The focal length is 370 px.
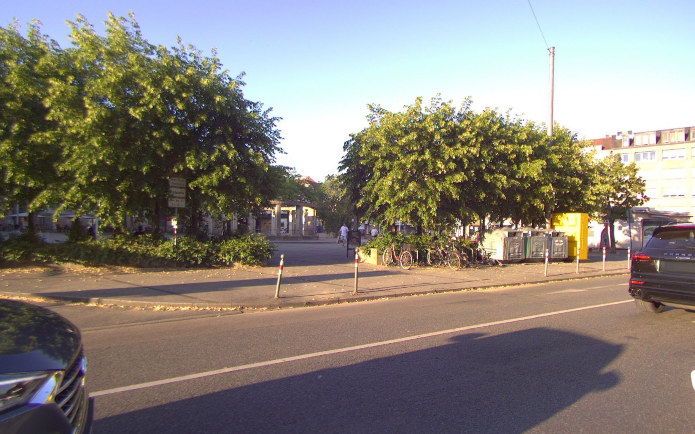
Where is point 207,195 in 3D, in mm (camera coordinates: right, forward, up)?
(-4999, 13351, 738)

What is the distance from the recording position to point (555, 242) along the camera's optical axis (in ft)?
59.5

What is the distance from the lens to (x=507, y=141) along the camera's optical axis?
17799 mm

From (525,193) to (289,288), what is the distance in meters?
13.8

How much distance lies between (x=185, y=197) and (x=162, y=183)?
1.14m

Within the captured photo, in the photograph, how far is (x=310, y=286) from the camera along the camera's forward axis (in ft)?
31.9

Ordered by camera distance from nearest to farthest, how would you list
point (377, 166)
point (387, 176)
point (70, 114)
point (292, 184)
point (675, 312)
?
point (675, 312)
point (70, 114)
point (387, 176)
point (377, 166)
point (292, 184)

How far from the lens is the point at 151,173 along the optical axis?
12.8 metres

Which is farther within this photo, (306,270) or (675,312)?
(306,270)

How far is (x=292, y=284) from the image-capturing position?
1002cm

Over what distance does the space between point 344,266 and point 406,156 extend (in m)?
4.84

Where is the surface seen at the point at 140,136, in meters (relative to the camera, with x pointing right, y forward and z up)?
(-6.74, 12.21, 2.52)

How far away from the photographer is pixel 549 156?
1890cm

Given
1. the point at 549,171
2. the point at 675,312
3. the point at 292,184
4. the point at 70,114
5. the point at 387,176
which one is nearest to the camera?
the point at 675,312

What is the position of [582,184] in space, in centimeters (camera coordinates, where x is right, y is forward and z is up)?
(1245, 1990, 166)

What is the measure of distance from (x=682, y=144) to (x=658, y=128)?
15.5ft

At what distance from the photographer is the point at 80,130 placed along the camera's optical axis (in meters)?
11.0

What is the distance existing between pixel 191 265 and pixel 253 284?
14.5 feet

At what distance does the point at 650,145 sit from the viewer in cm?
6582

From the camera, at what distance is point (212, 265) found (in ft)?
43.7

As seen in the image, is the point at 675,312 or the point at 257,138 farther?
the point at 257,138

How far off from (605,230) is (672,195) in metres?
41.4

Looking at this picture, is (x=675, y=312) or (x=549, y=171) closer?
(x=675, y=312)
